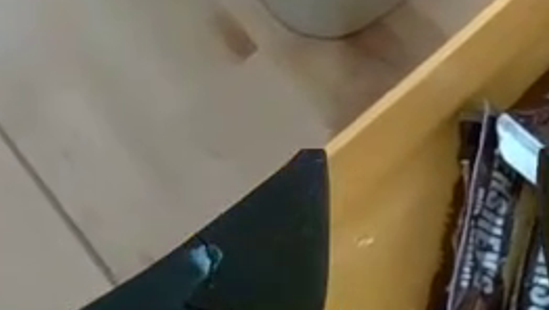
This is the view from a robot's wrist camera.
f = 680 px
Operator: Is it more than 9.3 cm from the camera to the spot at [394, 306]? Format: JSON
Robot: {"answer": true}
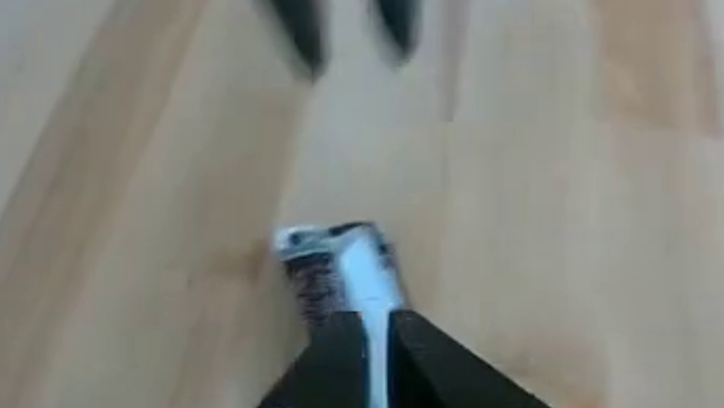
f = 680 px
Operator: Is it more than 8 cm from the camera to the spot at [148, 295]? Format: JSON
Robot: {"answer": true}
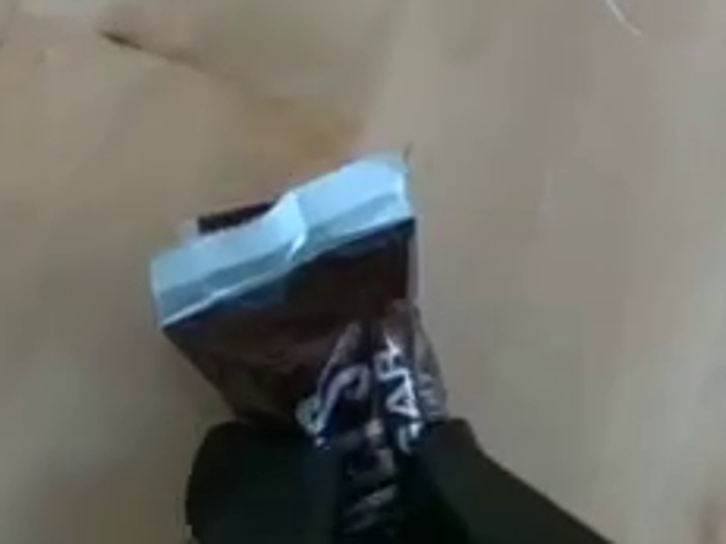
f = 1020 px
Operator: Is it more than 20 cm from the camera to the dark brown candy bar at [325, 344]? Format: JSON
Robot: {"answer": false}
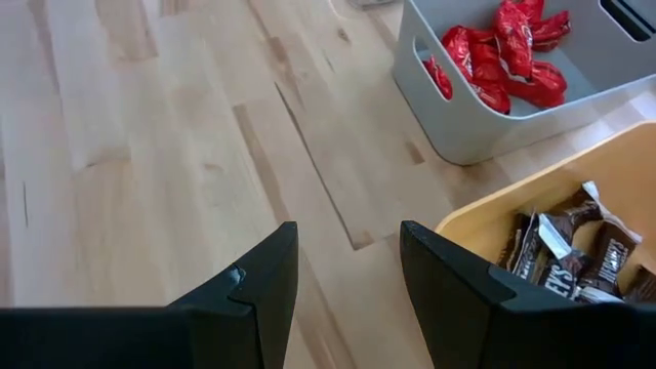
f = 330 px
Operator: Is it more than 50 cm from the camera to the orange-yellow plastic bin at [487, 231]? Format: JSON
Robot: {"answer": false}
